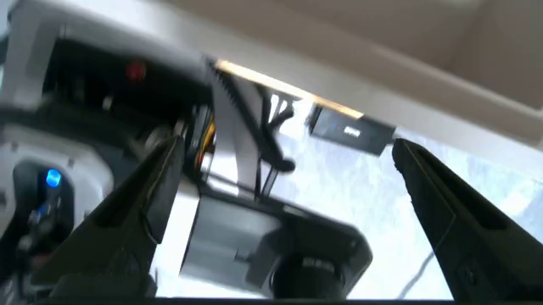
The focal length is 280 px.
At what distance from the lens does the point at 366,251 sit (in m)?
0.341

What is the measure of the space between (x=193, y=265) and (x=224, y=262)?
0.041m

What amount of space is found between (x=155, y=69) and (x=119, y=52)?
6.3cm

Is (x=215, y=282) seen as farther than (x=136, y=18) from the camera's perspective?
Yes

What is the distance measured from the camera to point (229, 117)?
47.3 centimetres

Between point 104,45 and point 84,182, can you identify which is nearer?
point 84,182

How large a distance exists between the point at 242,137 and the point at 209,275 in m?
0.232

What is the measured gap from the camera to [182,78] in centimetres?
46.5

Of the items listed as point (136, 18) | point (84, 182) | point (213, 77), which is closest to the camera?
point (136, 18)

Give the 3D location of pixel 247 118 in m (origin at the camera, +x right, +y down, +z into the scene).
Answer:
(-0.039, -0.057, 0.479)

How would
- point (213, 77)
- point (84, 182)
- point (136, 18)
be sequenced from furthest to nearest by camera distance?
point (213, 77) > point (84, 182) > point (136, 18)

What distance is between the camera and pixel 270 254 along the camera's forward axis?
33.3cm

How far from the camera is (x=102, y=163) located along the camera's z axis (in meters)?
0.310

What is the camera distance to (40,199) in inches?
13.20

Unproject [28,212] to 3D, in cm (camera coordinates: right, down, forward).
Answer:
(-29.7, 7.6, 33.8)

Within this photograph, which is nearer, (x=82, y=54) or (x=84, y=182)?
(x=84, y=182)

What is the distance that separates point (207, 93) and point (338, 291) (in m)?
0.355

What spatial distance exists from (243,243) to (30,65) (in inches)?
18.00

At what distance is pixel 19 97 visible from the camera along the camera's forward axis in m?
0.474

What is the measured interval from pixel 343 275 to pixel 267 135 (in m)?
0.266

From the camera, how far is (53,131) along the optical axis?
1.012 feet

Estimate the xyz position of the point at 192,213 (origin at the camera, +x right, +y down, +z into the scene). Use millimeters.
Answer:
(-90, 73, 320)

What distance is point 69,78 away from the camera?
18.64 inches
